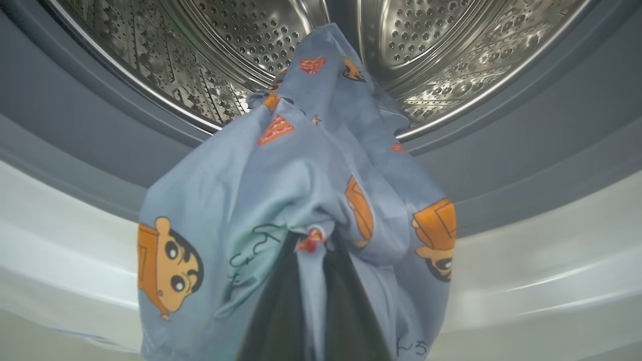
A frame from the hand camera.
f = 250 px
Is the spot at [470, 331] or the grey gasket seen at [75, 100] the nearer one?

grey gasket seen at [75, 100]

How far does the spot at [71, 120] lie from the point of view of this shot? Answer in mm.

117

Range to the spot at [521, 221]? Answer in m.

0.117

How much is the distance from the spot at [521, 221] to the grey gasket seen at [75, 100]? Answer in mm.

234

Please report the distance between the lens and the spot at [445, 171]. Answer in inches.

5.8

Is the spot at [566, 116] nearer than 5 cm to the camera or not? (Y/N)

N

